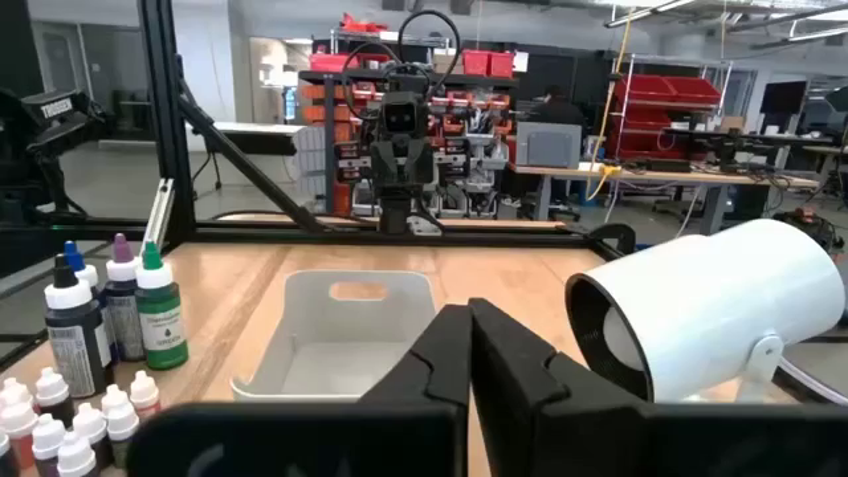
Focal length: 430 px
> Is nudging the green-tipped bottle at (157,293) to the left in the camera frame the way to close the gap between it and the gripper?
no
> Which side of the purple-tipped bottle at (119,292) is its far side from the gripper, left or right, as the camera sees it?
left
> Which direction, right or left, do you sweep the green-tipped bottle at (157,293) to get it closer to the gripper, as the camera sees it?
right
